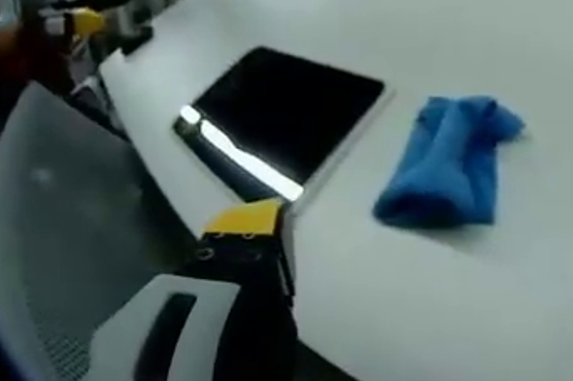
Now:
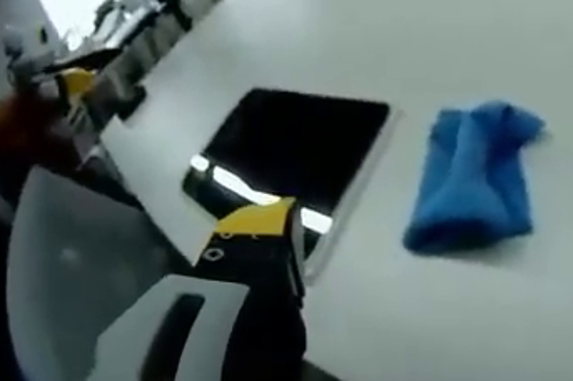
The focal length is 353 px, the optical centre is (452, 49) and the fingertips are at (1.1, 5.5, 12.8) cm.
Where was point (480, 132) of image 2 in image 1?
[463, 122]
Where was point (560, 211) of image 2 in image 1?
[527, 208]
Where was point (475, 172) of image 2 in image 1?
[452, 156]
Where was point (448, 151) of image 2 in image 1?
[431, 133]
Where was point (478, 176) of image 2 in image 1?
[454, 161]
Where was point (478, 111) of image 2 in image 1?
[465, 102]
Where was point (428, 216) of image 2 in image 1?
[401, 187]
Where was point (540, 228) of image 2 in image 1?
[503, 221]
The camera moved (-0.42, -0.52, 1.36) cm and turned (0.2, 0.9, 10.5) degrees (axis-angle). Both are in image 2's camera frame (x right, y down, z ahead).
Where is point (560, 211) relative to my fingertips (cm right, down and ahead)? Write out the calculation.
Same point in image 1: (527, 208)
Lens distortion: too large to triangulate
Depth by eye: about 18.4 cm
Right of the camera: about 6.3 cm
Down from the camera: about 9.5 cm
From the fingertips = (right, down, depth) - fingertips = (6.3, 9.5, 18.4) - (1.1, 5.5, 12.8) = (5.2, 4.0, 5.6) cm
Between the fingers? no
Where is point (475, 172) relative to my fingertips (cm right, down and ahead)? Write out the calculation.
Same point in image 1: (452, 156)
Lens distortion: too large to triangulate
Depth by eye: about 18.0 cm
Right of the camera: about 1.2 cm
Down from the camera: about 6.6 cm
From the fingertips = (right, down, depth) - fingertips = (1.2, 6.6, 18.0) - (1.1, 5.5, 12.8) = (0.1, 1.1, 5.2) cm
Between the fingers? no
